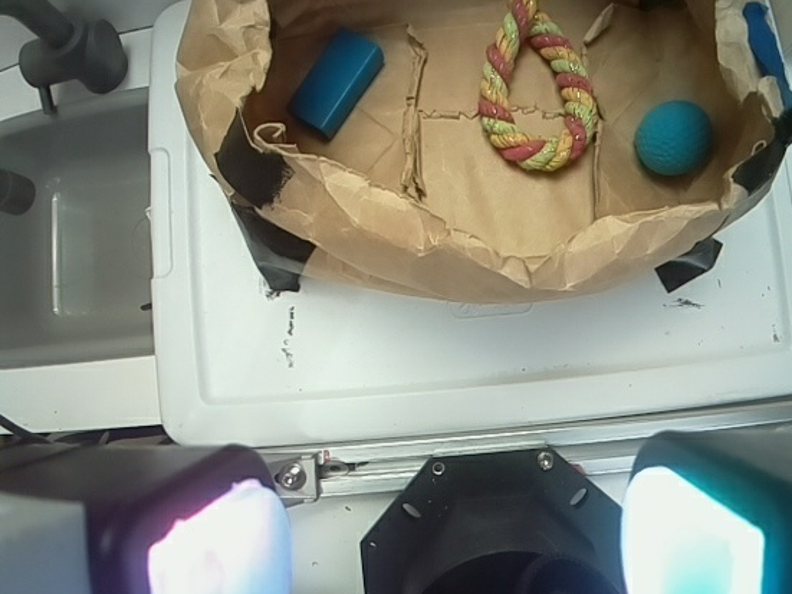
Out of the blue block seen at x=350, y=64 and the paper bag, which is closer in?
the paper bag
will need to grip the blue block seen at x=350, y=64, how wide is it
about 1.3 inches
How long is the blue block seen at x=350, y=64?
about 2.5 inches
